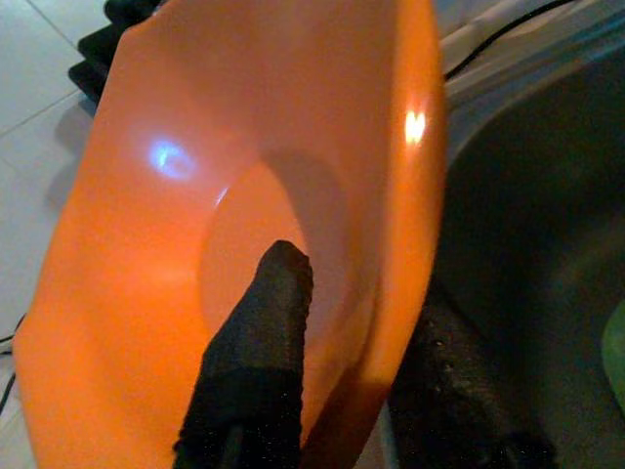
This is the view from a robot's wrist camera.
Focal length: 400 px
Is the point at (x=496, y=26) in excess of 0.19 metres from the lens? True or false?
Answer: True.
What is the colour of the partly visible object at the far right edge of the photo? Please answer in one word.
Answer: Green
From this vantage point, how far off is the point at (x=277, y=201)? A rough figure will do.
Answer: Approximately 0.17 metres.
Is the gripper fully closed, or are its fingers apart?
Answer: Its fingers are apart.
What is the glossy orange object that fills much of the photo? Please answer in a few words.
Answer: A bowl or basin.
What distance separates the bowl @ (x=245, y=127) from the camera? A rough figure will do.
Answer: Approximately 0.19 metres.
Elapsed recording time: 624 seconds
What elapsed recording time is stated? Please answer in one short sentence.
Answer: The stated elapsed recording time is 624 seconds.
